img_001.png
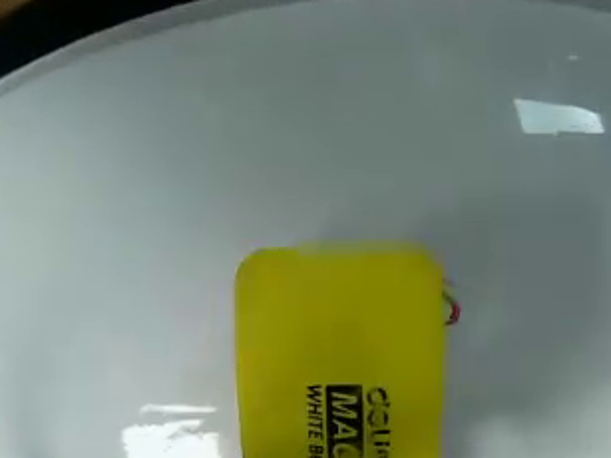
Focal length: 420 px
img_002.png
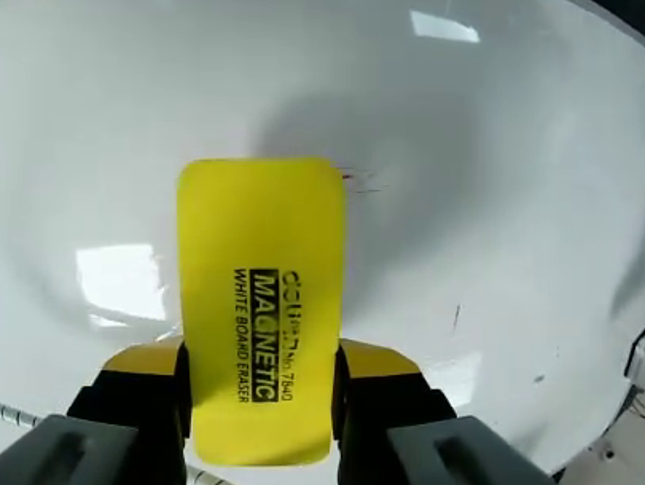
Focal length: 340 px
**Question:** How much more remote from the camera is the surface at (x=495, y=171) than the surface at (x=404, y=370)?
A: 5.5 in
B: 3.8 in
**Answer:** B: 3.8 in

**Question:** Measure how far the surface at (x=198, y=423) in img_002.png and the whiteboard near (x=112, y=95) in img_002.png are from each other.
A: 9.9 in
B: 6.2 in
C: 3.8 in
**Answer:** B: 6.2 in

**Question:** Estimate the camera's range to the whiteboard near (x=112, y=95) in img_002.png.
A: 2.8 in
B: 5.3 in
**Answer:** B: 5.3 in

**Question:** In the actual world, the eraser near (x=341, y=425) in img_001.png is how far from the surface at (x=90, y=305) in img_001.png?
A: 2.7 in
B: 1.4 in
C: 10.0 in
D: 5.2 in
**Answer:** D: 5.2 in

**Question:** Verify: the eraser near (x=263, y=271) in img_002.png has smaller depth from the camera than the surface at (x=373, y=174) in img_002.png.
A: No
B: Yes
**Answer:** B: Yes

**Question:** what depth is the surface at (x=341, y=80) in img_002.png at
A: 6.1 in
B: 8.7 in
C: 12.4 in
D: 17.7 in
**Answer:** A: 6.1 in

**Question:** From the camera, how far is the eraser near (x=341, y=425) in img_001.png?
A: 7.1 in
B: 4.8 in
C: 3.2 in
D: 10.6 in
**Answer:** C: 3.2 in

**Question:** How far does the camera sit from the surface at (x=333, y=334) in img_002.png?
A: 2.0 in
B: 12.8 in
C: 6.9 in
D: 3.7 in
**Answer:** D: 3.7 in

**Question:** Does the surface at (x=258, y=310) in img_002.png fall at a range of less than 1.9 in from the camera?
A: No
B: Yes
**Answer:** A: No

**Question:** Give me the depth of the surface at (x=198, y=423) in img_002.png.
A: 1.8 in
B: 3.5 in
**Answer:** B: 3.5 in

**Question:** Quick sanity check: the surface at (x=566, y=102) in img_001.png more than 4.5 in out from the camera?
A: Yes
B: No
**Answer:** A: Yes

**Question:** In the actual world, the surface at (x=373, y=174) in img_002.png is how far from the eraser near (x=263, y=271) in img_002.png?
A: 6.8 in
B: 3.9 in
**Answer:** B: 3.9 in

